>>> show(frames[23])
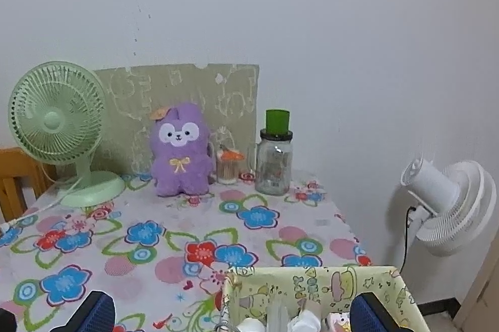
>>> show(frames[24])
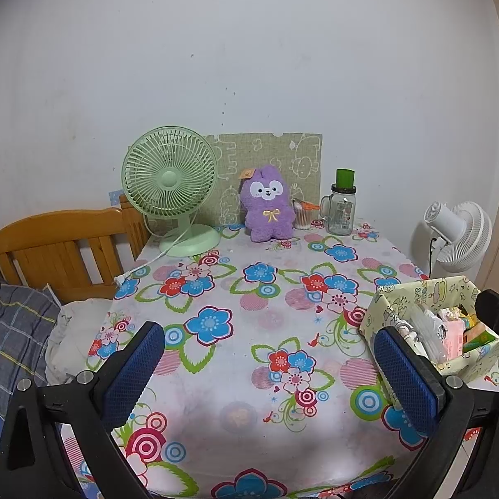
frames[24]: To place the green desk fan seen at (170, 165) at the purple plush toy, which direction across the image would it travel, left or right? right
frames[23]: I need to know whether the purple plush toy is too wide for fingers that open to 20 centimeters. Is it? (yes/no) no
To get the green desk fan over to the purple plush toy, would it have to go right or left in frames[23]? right
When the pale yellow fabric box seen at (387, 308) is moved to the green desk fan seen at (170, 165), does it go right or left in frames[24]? left
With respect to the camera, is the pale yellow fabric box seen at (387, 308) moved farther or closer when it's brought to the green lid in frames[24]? farther
